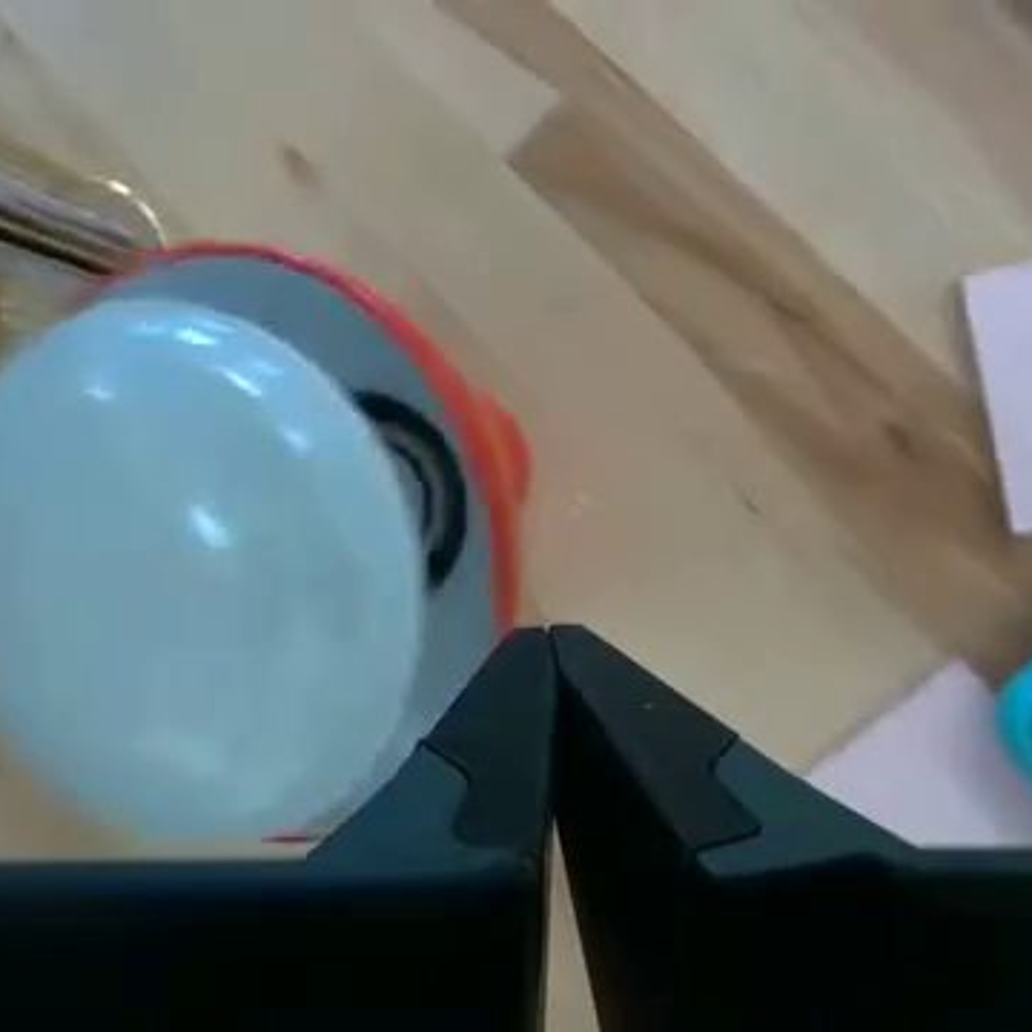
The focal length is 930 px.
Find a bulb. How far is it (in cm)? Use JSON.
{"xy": [182, 546], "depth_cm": 14.3}
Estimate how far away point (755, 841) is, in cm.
6.1
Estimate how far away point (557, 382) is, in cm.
30.3
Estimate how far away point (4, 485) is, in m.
0.16
